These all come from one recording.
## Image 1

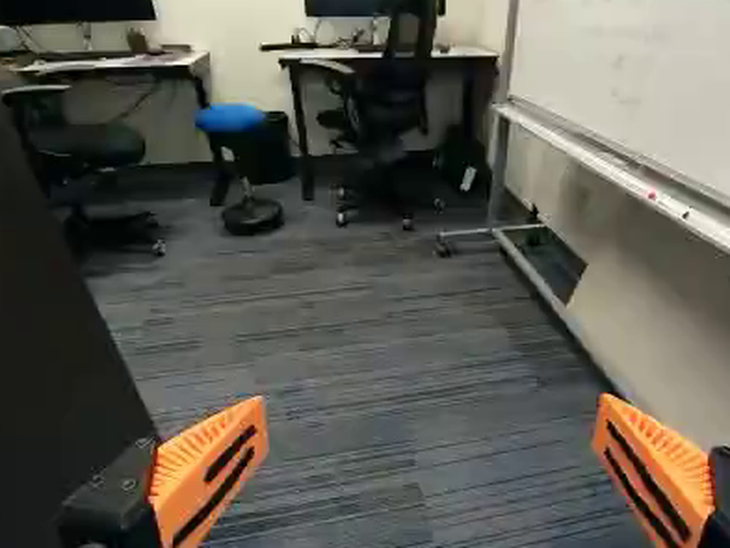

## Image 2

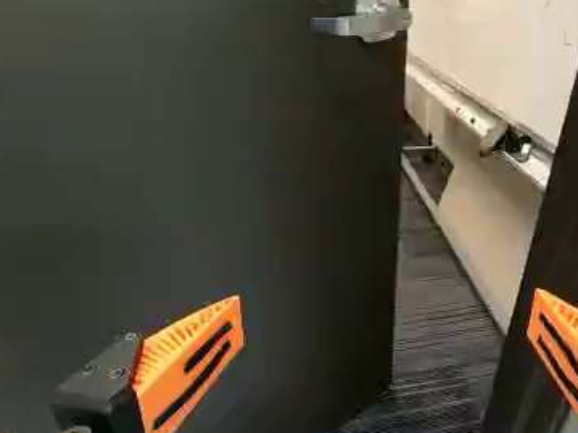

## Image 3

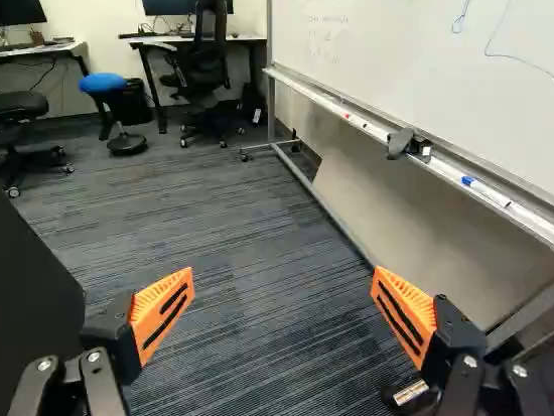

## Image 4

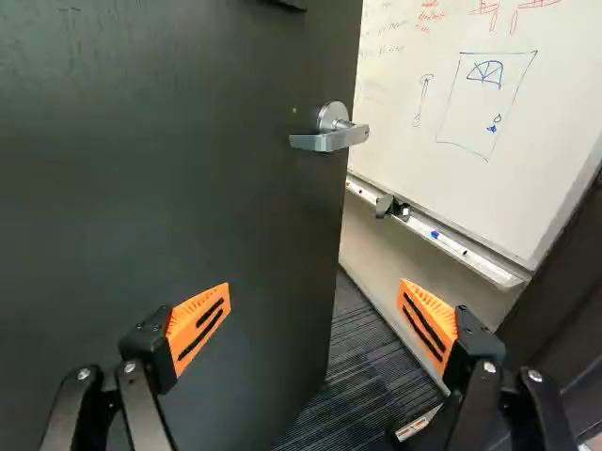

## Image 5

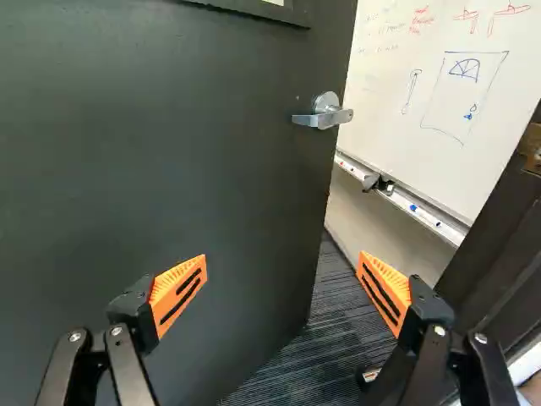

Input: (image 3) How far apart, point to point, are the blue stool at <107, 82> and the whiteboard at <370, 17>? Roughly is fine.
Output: Around 1.8 meters, point to point.
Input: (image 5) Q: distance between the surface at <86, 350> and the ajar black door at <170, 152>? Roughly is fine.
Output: Close to 0.3 meters.
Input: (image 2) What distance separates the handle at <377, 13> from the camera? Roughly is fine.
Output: It's about 0.5 meters away.
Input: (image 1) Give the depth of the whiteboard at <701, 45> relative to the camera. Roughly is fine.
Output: Roughly 0.8 meters from the viewpoint.
